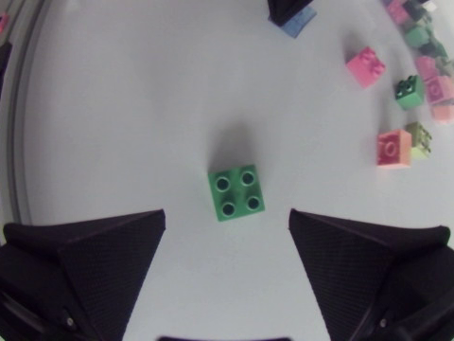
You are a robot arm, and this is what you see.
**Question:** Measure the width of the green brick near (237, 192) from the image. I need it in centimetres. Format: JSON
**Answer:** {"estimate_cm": 3.1}

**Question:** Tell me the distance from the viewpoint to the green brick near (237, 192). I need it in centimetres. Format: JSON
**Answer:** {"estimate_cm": 13.5}

